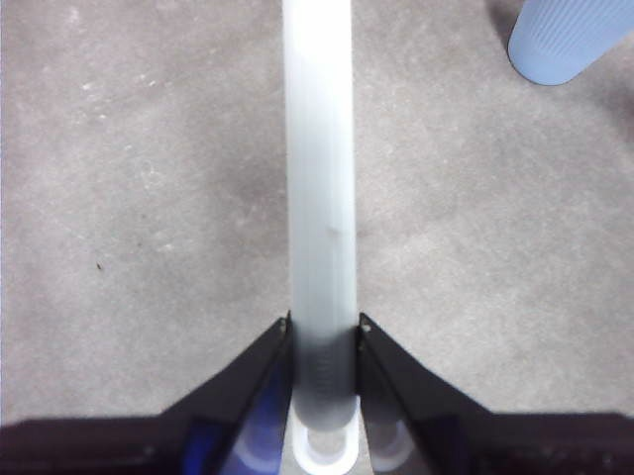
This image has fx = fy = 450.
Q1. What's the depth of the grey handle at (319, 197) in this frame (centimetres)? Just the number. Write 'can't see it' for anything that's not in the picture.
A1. 11.2

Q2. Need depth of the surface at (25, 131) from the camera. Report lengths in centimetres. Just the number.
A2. 31.8

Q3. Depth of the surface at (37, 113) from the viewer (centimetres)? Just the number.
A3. 32.2

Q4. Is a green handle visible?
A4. No

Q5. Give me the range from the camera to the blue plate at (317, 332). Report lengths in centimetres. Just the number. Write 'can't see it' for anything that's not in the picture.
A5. can't see it

